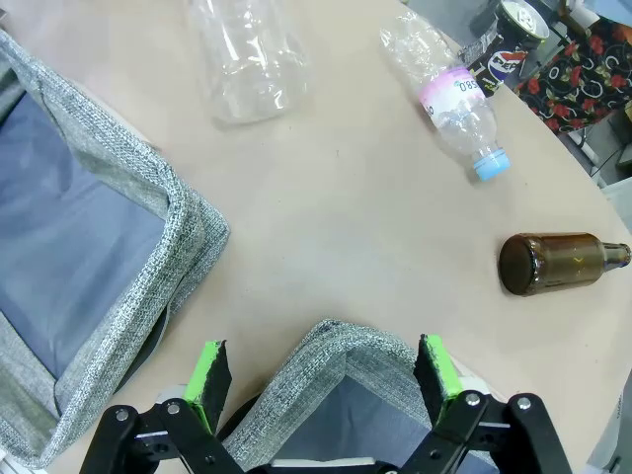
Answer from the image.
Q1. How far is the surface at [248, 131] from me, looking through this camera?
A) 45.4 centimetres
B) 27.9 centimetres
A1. B

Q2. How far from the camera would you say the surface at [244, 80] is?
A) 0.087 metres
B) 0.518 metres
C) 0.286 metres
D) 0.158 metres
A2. C

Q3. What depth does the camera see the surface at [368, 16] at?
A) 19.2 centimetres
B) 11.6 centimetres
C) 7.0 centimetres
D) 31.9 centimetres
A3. D

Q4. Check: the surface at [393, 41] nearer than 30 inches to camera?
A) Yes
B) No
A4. A

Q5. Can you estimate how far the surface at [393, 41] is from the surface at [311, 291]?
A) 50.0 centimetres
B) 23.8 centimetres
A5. B

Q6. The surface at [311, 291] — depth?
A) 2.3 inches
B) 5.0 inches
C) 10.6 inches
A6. C

